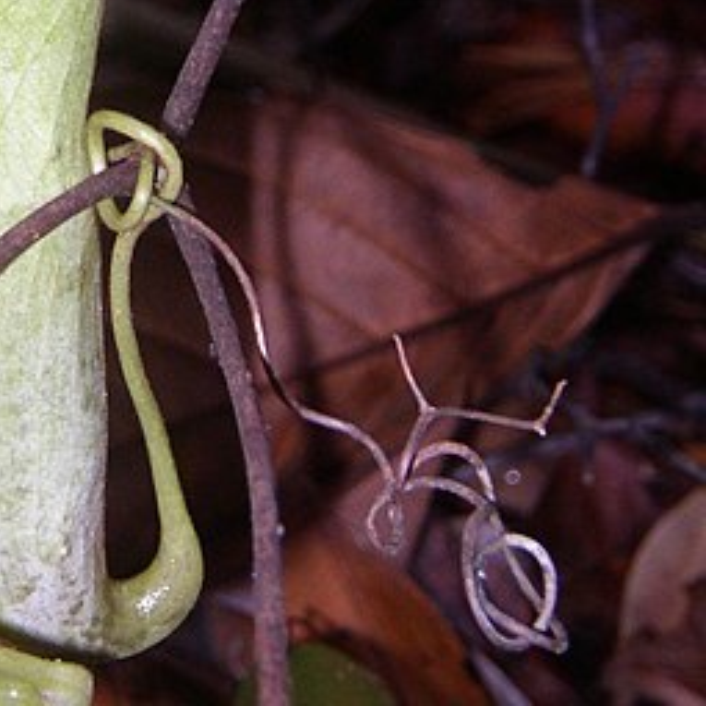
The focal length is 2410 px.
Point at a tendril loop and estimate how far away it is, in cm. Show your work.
Position in the image: (150, 170)
Endpoints: (117, 112), (150, 222)
Span in pixels = sqrt((150 - 117)^2 + (222 - 112)^2) = 115 px
Physical span: about 1.4 cm
Depth = focal length * physical span / span in pixels = 2410 * 1.4 / 115 = 29.3 cm
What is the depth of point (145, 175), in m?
0.281
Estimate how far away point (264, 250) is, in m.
0.474
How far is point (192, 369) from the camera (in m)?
0.453
